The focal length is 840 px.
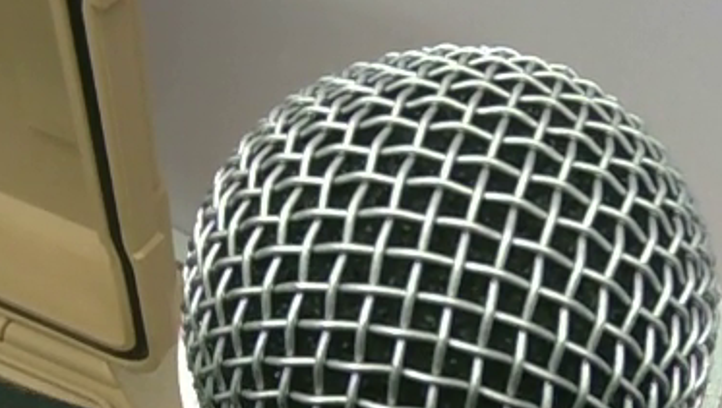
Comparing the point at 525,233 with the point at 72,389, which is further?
the point at 72,389

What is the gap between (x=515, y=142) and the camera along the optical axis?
82mm

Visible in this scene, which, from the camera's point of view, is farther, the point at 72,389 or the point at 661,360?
the point at 72,389

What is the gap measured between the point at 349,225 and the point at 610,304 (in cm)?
2.6

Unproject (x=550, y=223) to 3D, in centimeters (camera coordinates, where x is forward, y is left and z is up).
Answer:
(7.8, -1.8, -0.2)

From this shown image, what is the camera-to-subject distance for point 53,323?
33.1 cm

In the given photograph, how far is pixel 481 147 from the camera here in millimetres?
82

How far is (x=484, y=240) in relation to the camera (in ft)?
0.25

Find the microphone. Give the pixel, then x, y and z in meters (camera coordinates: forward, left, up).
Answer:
(455,308), at (0.075, -0.009, -0.009)

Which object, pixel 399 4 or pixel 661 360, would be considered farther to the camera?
pixel 399 4

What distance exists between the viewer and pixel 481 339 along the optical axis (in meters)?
0.07

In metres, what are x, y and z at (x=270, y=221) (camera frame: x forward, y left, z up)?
(0.084, 0.009, -0.002)

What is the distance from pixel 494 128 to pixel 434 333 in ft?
0.07

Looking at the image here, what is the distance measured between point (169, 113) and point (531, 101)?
439mm

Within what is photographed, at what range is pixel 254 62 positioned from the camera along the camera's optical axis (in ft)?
1.43

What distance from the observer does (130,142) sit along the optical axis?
25.0cm

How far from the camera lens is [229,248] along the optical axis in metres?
0.09
